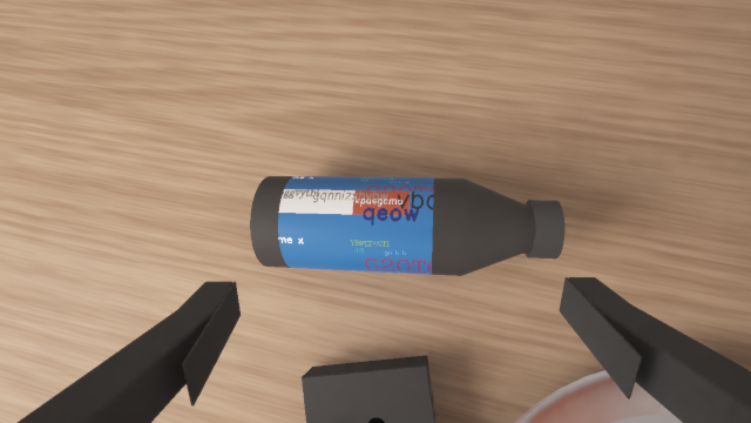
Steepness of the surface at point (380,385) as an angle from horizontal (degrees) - 0°
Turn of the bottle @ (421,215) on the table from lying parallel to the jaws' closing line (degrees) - 3°
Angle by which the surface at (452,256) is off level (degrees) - 38°
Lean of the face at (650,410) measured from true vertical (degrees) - 77°
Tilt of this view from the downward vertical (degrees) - 10°
